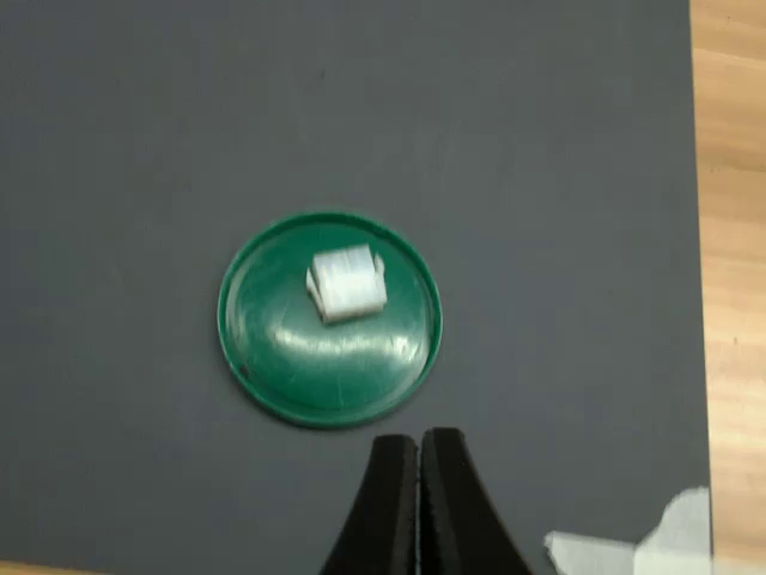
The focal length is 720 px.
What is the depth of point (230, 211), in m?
0.302
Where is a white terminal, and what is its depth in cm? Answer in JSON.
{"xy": [344, 278], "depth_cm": 28.9}
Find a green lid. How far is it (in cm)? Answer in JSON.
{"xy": [320, 374], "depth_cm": 28.0}
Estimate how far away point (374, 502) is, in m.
0.141
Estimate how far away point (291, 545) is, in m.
0.259
